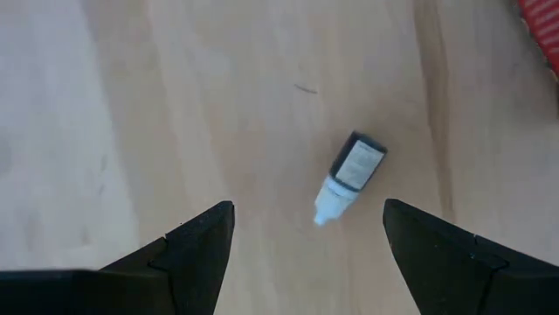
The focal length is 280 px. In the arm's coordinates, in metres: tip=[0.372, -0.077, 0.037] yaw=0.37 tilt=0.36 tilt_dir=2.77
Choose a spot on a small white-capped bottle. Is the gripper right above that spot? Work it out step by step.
Small white-capped bottle: pixel (362, 154)
Spot straight below the gripper: (319, 193)
Offset right in the picture ≈ 0.019 m
Offset up in the picture ≈ 0.019 m
Picture right, in the arm's axes = (cos(yaw), sin(yaw)) = (cos(0.37), sin(0.37)) = (0.932, 0.362)
Picture up, in the arm's axes = (-sin(yaw), cos(yaw)) = (-0.362, 0.932)
Move = offset right × picture right + offset up × picture up = 0.019 × (0.932, 0.362) + 0.019 × (-0.362, 0.932) = (0.011, 0.025) m
Target = tip + move = (0.372, -0.077) + (0.011, 0.025) = (0.383, -0.052) m
Distance to move = √(0.011² + 0.025²) = 0.027 m
Lined up (within 0.02 m)? 0.027 ≥ 0.02, so no
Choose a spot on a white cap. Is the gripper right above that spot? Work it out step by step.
White cap: pixel (336, 197)
Spot straight below the gripper: (319, 193)
Offset right in the picture ≈ 0.008 m
Offset up in the picture ≈ -0.001 m
Picture right, in the arm's axes = (cos(yaw), sin(yaw)) = (cos(0.37), sin(0.37)) = (0.932, 0.362)
Picture up, in the arm's axes = (-sin(yaw), cos(yaw)) = (-0.362, 0.932)
Move = offset right × picture right + offset up × picture up = 0.008 × (0.932, 0.362) + (-0.001) × (-0.362, 0.932) = (0.008, 0.002) m
Target = tip + move = (0.372, -0.077) + (0.008, 0.002) = (0.380, -0.075) m
Distance to move = √(0.008² + 0.002²) = 0.008 m
Lined up (within 0.02 m)? 0.008 < 0.02, so yes
